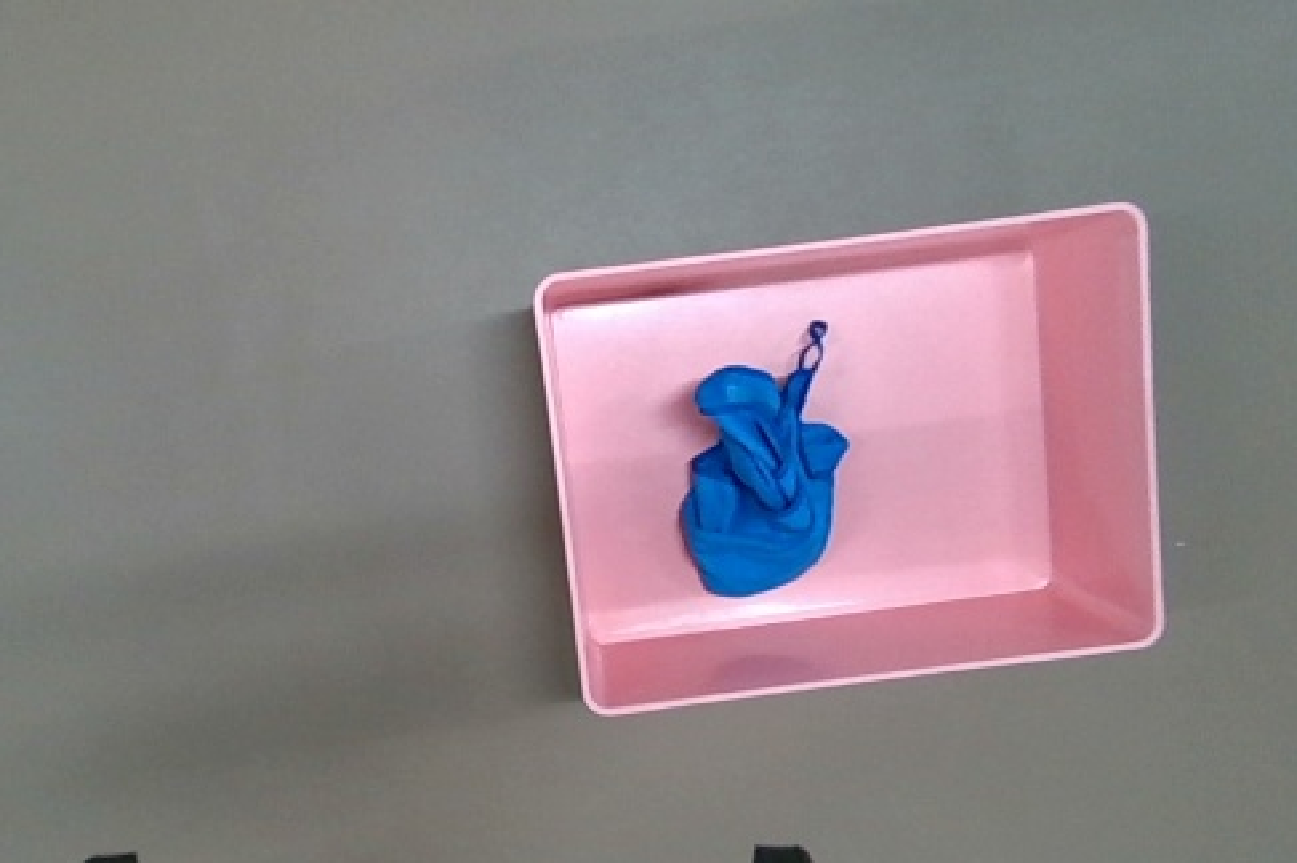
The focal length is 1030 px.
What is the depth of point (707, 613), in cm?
66.5
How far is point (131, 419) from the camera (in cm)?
64.6
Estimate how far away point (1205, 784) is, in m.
0.678
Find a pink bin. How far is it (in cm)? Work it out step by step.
Location: (986, 350)
Endpoints: (561, 497), (1150, 423)
Apparent size = √((1150 - 561)² + (497 - 423)²) = 594 px
Actual size ≈ 33.4 cm
Depth = focal length × actual size / apparent size = 1030 × 33.4 / 594 = 57.9 cm
